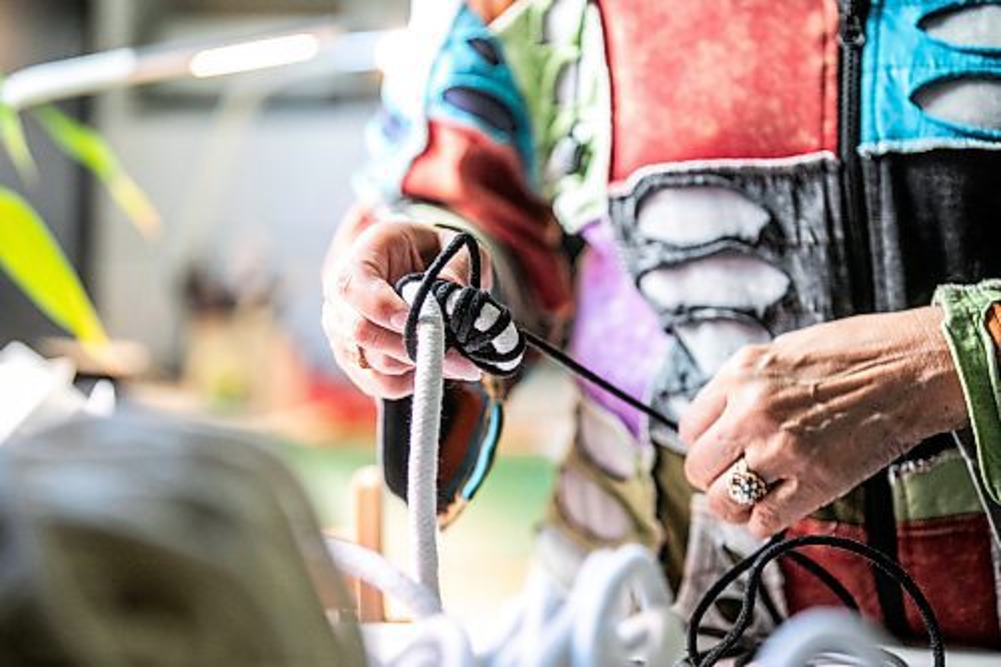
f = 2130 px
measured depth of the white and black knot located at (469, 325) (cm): 132.1
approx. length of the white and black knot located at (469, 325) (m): 0.090
